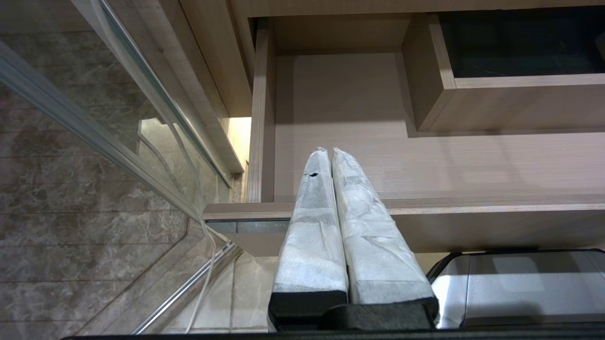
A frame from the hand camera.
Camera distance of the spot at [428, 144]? I'd estimate 487 millimeters.
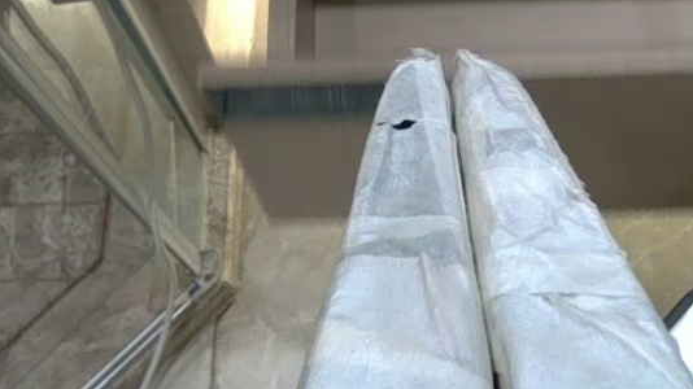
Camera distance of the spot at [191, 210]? I'd estimate 742 millimeters.
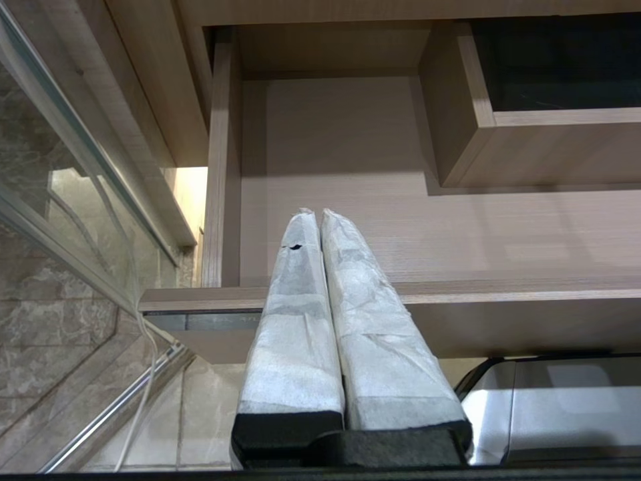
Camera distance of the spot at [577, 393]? I'd estimate 444 millimeters.
